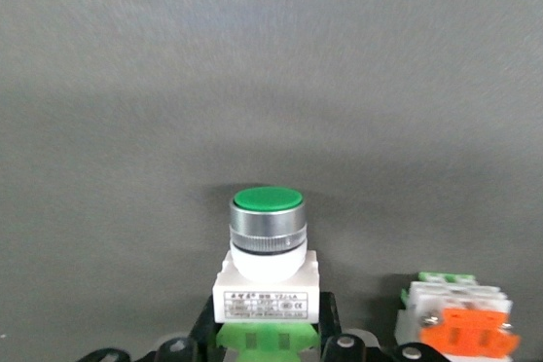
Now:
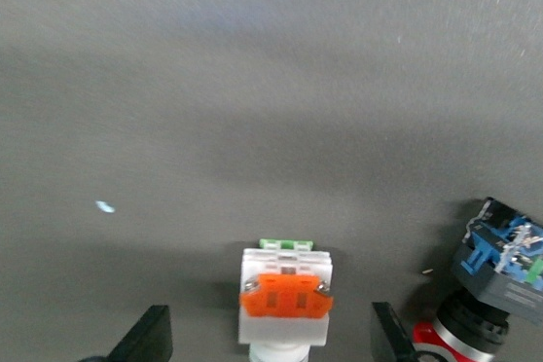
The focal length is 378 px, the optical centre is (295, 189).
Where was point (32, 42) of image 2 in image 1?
[227, 75]
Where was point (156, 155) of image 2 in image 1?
[328, 185]
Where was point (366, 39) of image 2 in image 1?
out of view
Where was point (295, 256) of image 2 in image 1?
[465, 290]
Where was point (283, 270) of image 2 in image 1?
[466, 305]
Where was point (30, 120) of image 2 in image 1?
[211, 149]
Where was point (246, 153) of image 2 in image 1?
[418, 185]
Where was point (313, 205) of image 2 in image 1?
[478, 239]
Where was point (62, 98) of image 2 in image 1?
[246, 128]
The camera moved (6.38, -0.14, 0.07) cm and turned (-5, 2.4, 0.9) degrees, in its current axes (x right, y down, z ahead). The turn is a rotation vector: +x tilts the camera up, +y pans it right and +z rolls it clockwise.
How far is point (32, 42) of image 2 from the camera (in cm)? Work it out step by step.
Match in image 1: (227, 75)
Lens distortion: small
With the camera's turn undone = (227, 75) rotated by (5, -2.4, -0.9) degrees = (206, 38)
Shift in x = 206 − 32 = 174 px
Pixels from centre = 206 − 295 = -89 px
Depth = (focal length × move right − pixels from centre × move ahead) ÷ shift = (378 × 6.38 − (-89) × 0.07) ÷ 174 = (2411.64 − (-6.23)) ÷ 174 = 2417.87 ÷ 174 = 13.9 cm
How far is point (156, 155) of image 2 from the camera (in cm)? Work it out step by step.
Match in image 1: (328, 185)
Lens distortion: small
With the camera's turn undone = (328, 185) rotated by (5, -2.4, -0.9) degrees = (312, 152)
Shift in x = 312 − 156 = 156 px
Pixels from centre = 312 − 295 = 17 px
Depth = (focal length × move right − pixels from centre × move ahead) ÷ shift = (378 × 6.38 − 17 × 0.07) ÷ 156 = (2411.64 − 1.19) ÷ 156 = 2410.45 ÷ 156 = 15.5 cm
